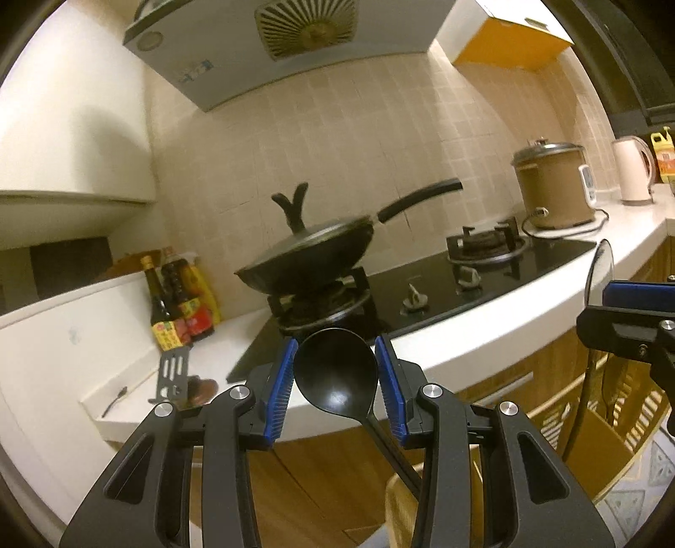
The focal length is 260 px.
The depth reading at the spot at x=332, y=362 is 0.112 m.
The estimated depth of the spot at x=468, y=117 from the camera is 0.729 m.
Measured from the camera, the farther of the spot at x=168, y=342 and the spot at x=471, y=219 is the spot at x=471, y=219.
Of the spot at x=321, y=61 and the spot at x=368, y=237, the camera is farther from the spot at x=321, y=61.
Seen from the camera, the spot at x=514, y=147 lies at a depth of 0.744 m.
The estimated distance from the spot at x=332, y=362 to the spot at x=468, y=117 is 1.009 m.
